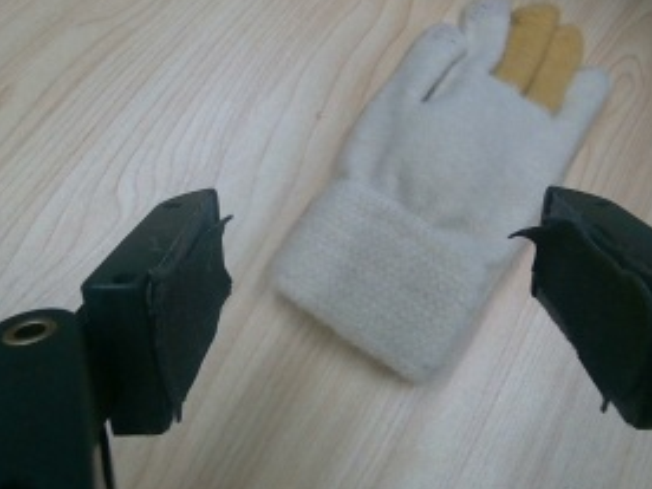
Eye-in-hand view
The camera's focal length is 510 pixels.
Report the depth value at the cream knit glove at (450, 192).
19.6 cm

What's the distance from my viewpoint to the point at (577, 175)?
23.4 cm

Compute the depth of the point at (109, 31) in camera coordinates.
24.4 cm

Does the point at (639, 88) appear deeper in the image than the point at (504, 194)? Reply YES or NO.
YES

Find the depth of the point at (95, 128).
22.4 cm

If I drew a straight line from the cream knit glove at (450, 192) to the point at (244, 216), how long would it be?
8.4 cm

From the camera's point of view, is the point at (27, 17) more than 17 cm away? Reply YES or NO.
YES

